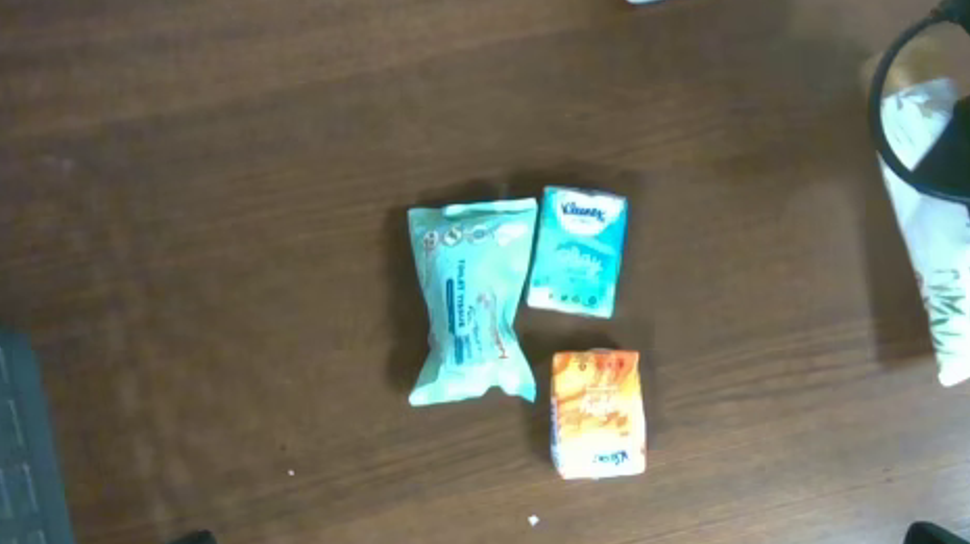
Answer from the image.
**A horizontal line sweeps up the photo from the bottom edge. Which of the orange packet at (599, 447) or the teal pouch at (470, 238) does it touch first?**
the orange packet

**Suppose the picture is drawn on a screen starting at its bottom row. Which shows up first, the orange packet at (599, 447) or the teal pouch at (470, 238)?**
the orange packet

